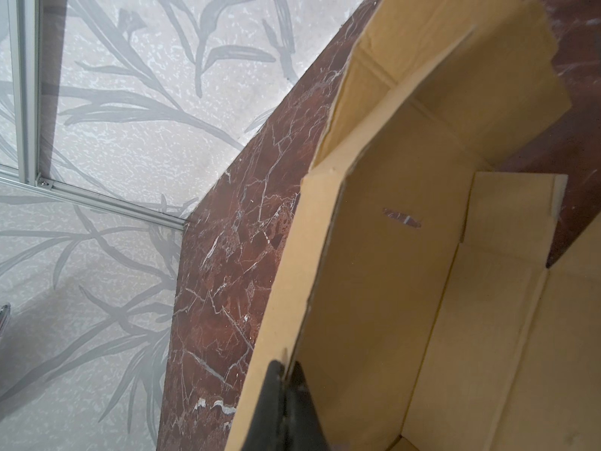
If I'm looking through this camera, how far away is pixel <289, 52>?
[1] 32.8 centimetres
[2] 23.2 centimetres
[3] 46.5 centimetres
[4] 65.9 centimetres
[3] 46.5 centimetres
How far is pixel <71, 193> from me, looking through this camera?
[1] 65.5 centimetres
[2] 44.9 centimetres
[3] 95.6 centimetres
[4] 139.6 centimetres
[1] 65.5 centimetres
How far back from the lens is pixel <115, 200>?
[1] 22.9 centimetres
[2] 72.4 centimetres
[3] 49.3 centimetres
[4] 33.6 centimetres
[2] 72.4 centimetres
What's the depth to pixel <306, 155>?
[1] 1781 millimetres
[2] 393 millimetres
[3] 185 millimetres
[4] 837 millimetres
[2] 393 millimetres
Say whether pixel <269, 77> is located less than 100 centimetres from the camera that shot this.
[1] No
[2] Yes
[2] Yes
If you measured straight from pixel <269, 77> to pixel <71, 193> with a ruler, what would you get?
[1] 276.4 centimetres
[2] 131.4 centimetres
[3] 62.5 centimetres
[3] 62.5 centimetres
